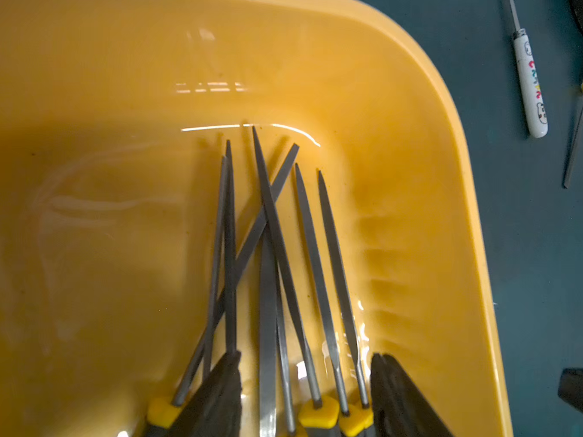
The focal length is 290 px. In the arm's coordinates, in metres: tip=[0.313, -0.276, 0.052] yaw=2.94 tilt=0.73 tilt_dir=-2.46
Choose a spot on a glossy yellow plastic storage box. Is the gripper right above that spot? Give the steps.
Glossy yellow plastic storage box: at (86, 75)
Spot straight below the gripper: (270, 338)
Error right in the image ≈ -0.064 m
Error up in the image ≈ 0.086 m
Image right, in the arm's axes = (cos(yaw), sin(yaw)) = (cos(2.94), sin(2.94)) = (-0.980, 0.200)
Image up, in the arm's axes = (-sin(yaw), cos(yaw)) = (-0.200, -0.980)
Move = error right × image right + error up × image up = -0.064 × (-0.980, 0.200) + 0.086 × (-0.200, -0.980) = (0.046, -0.097) m
New position = tip + move = (0.313, -0.276) + (0.046, -0.097) = (0.359, -0.373) m
Distance to move = √(0.046² + (-0.097)²) = 0.107 m
Lined up (within 0.02 m)? 0.107 ≥ 0.02, so no
